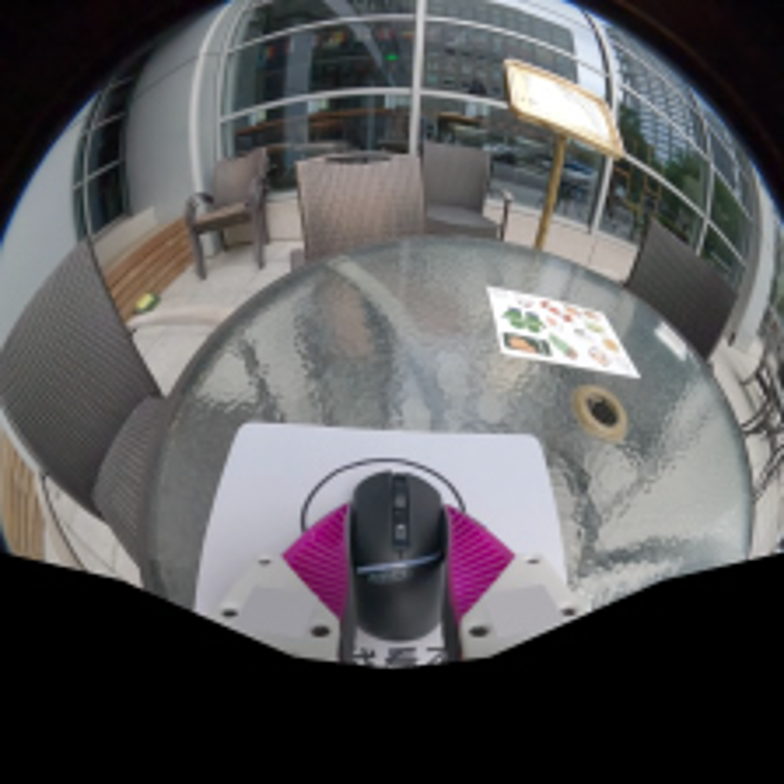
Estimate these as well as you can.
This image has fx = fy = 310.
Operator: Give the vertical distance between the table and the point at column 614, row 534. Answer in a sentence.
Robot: The point at column 614, row 534 is 0 millimetres above the table.
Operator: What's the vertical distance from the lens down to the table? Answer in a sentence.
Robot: The lens's height over the table is 214 millimetres.
